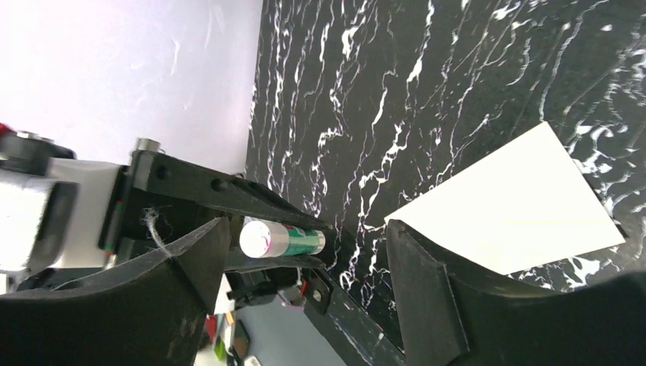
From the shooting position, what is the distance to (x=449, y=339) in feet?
0.256

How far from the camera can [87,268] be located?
182mm

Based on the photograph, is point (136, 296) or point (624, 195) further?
point (624, 195)

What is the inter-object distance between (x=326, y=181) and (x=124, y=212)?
370 mm

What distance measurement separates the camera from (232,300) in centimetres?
51.2

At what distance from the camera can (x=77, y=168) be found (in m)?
0.172

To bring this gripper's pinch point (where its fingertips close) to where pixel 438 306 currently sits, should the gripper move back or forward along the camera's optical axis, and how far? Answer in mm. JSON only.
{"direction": "back", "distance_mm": 64}

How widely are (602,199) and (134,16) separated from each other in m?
0.676

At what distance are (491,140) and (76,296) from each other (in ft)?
1.111

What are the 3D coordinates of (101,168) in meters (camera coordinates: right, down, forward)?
(-0.124, -0.010, 0.182)

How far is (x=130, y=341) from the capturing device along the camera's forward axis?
71 millimetres

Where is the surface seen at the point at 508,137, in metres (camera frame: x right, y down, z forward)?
(0.172, -0.045, 0.306)

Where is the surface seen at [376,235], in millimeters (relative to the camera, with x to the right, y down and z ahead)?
(74, 68, 458)

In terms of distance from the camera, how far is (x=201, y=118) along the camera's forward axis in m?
0.699

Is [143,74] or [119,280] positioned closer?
[119,280]

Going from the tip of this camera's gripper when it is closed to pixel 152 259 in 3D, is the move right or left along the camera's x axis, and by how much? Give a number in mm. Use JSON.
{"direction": "left", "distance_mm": 41}

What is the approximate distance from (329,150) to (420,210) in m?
0.182

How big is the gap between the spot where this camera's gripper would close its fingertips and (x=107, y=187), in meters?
0.120

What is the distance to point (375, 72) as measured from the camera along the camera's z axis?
0.421m

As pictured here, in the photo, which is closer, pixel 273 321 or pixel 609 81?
pixel 609 81

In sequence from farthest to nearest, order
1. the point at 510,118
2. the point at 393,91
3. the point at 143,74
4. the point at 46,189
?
the point at 143,74, the point at 393,91, the point at 510,118, the point at 46,189

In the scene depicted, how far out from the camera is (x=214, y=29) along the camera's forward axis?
62.8 cm

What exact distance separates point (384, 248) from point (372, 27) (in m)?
0.287

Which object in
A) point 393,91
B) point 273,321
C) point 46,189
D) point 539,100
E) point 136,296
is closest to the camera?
point 136,296

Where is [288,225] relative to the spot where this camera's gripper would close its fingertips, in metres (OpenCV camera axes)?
(-0.015, 0.007, 0.064)

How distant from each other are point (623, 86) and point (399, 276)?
247 mm

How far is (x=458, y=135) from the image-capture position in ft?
1.132
